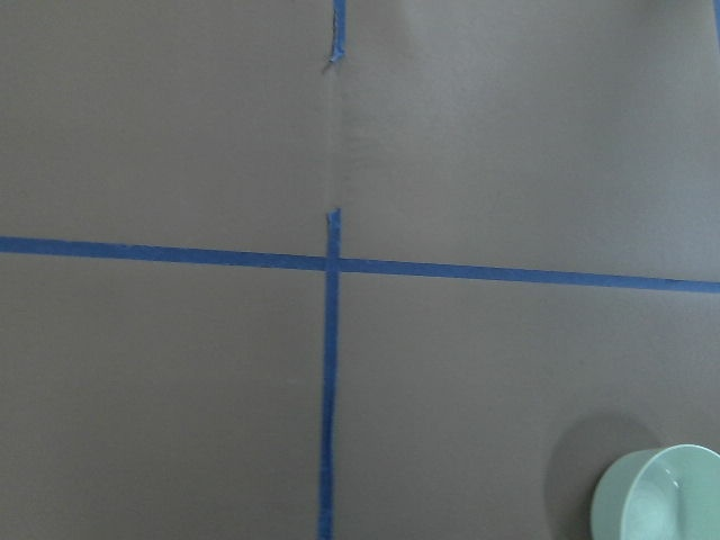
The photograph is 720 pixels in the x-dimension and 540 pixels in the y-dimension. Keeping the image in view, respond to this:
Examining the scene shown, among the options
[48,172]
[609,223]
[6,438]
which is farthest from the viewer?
[609,223]

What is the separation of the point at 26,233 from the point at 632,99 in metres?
0.488

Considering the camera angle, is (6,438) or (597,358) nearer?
(6,438)

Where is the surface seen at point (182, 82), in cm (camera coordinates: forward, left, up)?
(35.6, 12.1, 13.0)

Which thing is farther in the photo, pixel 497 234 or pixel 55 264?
pixel 497 234

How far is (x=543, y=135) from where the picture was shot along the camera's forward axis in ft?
1.418

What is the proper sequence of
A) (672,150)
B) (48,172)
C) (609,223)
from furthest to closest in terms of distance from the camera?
(672,150) → (609,223) → (48,172)

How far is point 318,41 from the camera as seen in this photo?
388 millimetres

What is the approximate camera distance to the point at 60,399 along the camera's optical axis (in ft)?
0.999

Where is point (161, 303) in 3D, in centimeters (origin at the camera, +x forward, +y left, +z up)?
(32.9, 12.5, -1.9)

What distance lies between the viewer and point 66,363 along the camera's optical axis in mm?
309

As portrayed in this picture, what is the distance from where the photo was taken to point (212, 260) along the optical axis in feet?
1.116

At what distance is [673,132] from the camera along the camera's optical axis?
0.475 metres

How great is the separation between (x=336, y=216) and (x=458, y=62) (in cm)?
16.8

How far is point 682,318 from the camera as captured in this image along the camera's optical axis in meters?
0.446

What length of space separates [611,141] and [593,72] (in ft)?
0.208

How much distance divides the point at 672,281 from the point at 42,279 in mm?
479

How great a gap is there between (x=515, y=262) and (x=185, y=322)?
0.247 metres

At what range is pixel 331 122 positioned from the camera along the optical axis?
14.99 inches

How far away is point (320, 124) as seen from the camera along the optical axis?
14.88 inches

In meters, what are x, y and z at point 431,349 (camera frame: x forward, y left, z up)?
(0.375, -0.051, -0.055)

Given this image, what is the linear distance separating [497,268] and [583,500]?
18.4 cm

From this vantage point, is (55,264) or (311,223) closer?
(55,264)
